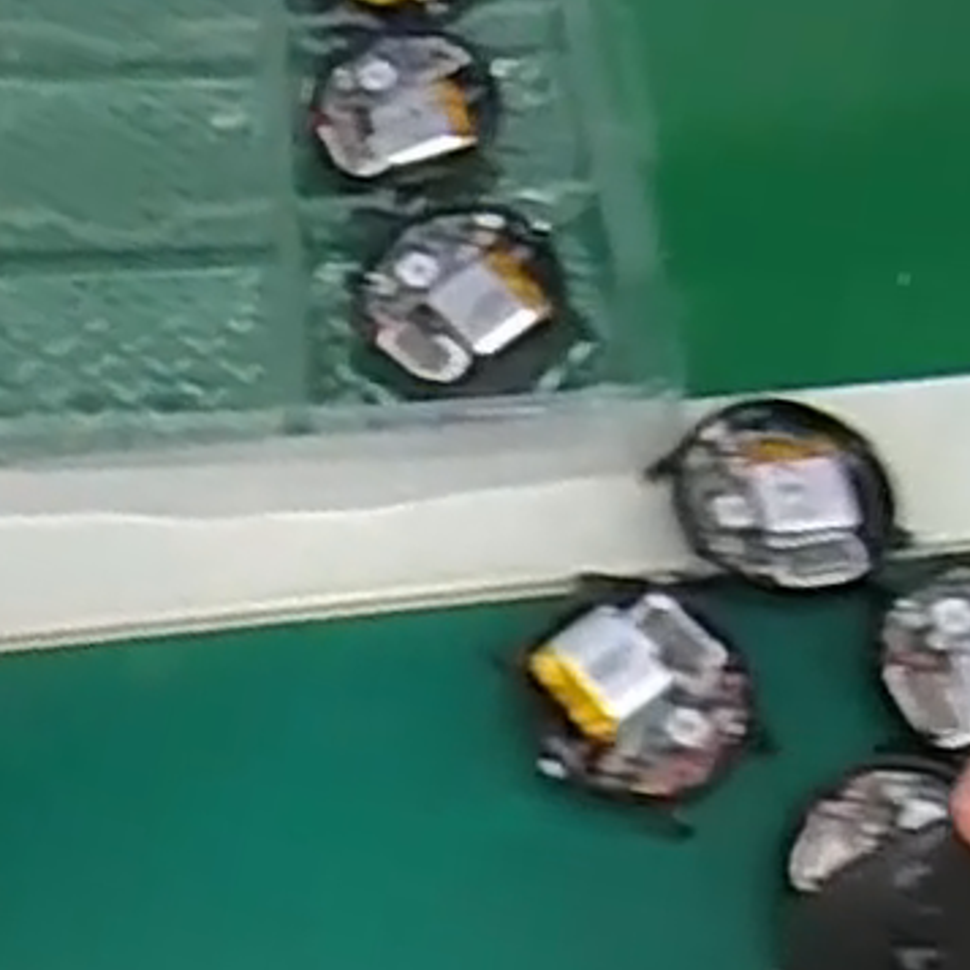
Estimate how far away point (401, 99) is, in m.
0.43
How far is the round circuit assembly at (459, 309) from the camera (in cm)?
39.5
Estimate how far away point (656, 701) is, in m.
0.35
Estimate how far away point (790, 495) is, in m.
0.37
